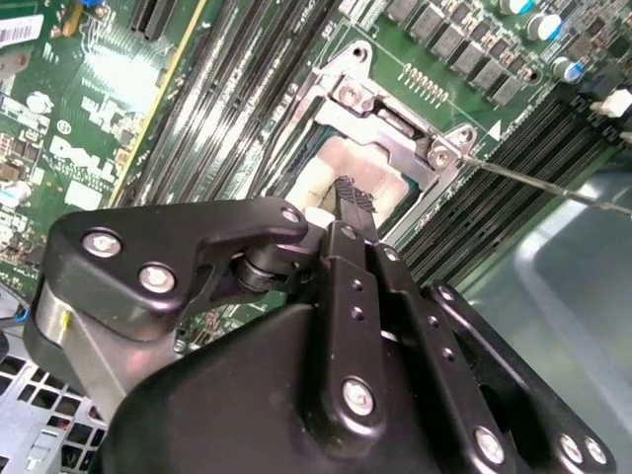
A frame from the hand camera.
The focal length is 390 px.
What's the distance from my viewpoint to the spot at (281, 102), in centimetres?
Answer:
15 cm
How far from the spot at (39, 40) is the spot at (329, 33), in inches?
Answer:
4 in
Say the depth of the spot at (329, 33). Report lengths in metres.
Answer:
0.14 m
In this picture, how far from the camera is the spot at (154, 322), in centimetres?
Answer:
7 cm
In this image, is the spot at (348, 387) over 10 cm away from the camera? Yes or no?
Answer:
no
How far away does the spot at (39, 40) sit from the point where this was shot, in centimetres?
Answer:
12 cm
